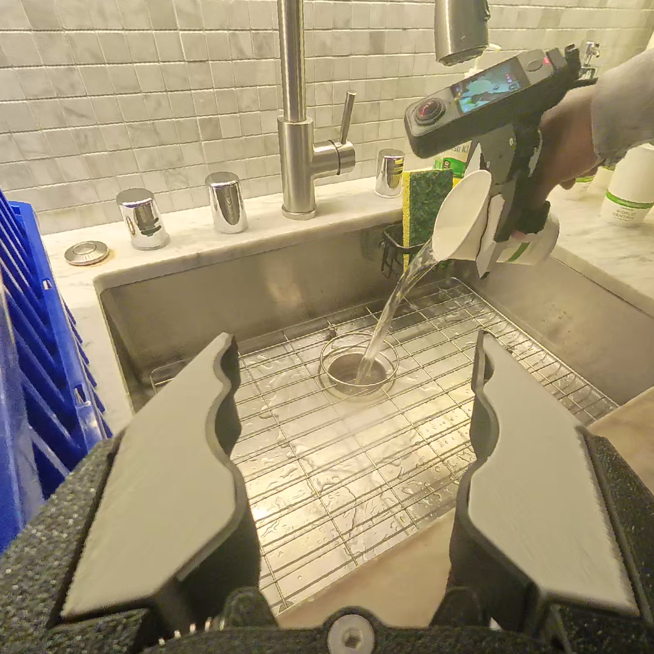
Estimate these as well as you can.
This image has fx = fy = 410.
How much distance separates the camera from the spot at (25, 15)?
The estimated depth of the spot at (25, 15) from the camera is 466 mm.
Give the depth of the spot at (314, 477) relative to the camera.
The range from the camera to the spot at (314, 477) is 480 mm.
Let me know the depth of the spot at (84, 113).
The spot at (84, 113) appears at a camera distance of 526 mm.
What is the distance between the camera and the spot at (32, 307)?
The distance from the camera to the spot at (32, 307) is 252 mm.
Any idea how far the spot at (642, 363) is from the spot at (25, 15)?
The straight-line distance between the spot at (642, 363) and the spot at (25, 15) is 778 mm.
